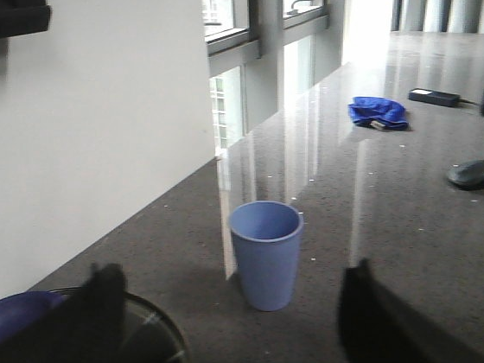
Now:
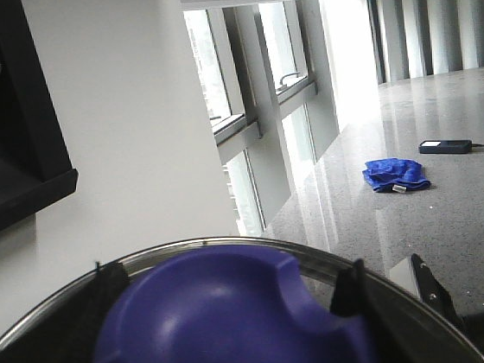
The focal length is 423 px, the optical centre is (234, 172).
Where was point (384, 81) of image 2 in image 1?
[396, 29]
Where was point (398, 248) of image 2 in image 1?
[359, 173]
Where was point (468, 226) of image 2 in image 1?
[430, 167]
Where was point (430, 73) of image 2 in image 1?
[444, 31]
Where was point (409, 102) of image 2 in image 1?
[415, 52]
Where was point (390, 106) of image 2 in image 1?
[396, 53]
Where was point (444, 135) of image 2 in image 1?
[440, 87]
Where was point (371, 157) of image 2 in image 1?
[362, 94]
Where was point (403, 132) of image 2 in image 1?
[399, 78]
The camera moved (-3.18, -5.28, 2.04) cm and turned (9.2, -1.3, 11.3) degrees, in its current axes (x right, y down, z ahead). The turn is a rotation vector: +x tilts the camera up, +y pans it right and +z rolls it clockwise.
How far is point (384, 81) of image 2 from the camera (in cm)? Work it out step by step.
In image 1: (396, 29)
Lens distortion: small
With the camera's turn undone = (396, 29) rotated by (-9.2, 1.3, -11.3) degrees = (376, 72)
Parallax in y = 72 - 81 = -9 px, too small to triangulate
Estimated depth ≈ 233.9 cm
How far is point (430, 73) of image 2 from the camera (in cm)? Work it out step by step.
In image 1: (444, 31)
Lens distortion: small
With the camera's turn undone = (444, 31) rotated by (-9.2, 1.3, -11.3) degrees = (422, 64)
Parallax in y = 64 - 73 = -9 px, too small to triangulate
Estimated depth ≈ 222.6 cm
